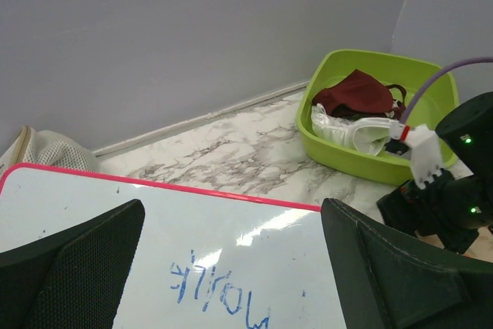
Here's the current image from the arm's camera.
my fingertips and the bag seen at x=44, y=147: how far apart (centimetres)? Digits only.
44.1
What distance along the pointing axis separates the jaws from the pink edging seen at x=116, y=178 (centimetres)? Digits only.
12.3
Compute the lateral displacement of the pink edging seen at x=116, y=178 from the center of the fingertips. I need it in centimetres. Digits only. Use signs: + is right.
-13.8
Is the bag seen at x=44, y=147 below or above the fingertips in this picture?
above
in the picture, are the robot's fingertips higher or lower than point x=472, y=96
lower
